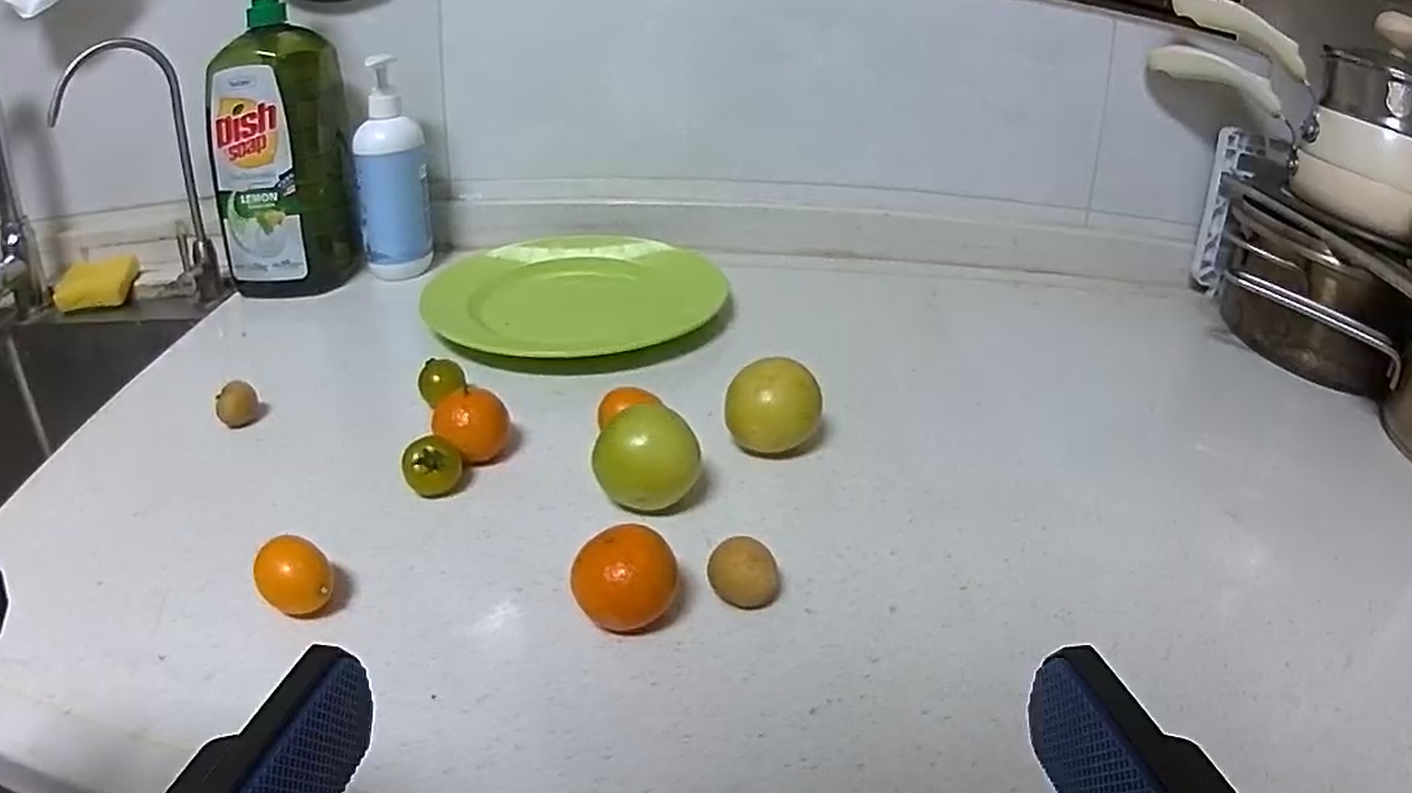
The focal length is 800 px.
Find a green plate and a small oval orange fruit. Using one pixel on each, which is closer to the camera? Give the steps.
Green plate: pixel (607, 295), depth ≈ 59.5 cm
Small oval orange fruit: pixel (621, 582), depth ≈ 29.6 cm
Comparison: 29.6 < 59.5
Closer: small oval orange fruit
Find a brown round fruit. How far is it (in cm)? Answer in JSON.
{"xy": [743, 575], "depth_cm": 31.6}
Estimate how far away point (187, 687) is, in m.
0.26
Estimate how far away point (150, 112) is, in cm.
63.9
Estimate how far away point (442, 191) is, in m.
0.69
